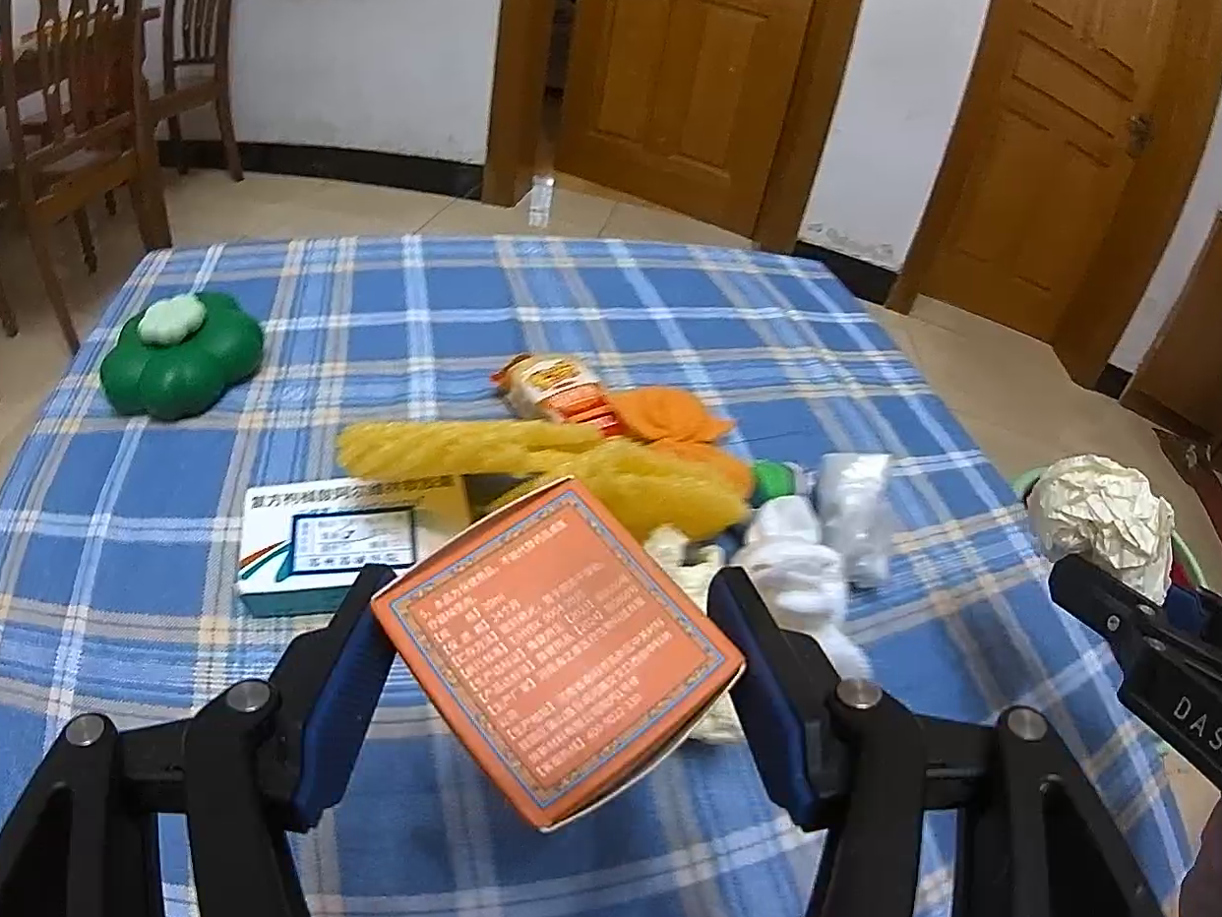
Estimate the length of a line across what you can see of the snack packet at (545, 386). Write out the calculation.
Actual span: about 5.6 cm
Edges: (495, 375), (609, 401)
Apparent span = sqrt((609 - 495)^2 + (401 - 375)^2) = 117 px
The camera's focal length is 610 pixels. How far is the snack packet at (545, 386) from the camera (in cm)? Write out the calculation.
Distance from the camera = focal length * actual span / apparent span = 610 * 5.6 / 117 = 29.2 cm
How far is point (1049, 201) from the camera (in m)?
1.468
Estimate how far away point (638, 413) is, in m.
0.256
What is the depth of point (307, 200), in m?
1.757
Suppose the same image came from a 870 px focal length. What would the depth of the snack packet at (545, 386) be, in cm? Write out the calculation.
Distance from the camera = focal length * actual span / apparent span = 870 * 5.6 / 117 = 41.6 cm
